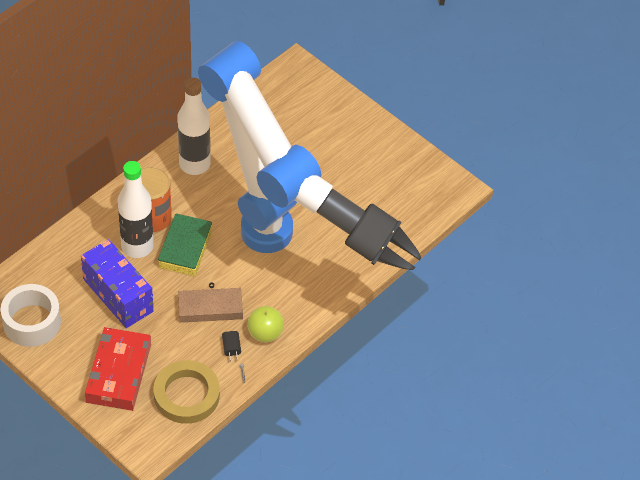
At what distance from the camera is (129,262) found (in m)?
3.368

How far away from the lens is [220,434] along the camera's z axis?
420.9 cm

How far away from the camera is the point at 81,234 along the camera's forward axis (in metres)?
3.496

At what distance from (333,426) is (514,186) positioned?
2.723 ft

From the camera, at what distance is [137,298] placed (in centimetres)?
332.9

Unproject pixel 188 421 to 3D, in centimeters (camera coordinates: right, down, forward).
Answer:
(-22.8, 31.5, 326.0)

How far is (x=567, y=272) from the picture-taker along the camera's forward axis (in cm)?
450.9

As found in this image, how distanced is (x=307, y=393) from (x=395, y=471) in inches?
10.96

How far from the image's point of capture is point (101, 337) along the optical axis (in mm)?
3323

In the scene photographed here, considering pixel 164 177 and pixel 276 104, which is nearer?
pixel 164 177

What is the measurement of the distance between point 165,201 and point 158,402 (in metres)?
0.398

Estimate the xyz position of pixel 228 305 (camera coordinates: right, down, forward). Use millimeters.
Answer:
(-165, 118, 3387)

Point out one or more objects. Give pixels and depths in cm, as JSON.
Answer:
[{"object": "plug", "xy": [231, 343], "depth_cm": 334.1}, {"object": "box", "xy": [117, 283], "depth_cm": 334.0}]

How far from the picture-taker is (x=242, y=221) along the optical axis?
137.21 inches

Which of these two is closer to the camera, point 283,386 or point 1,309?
point 1,309

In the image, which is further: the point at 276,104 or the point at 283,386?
the point at 283,386

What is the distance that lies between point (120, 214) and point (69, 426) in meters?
0.966

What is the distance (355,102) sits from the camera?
3.711 m
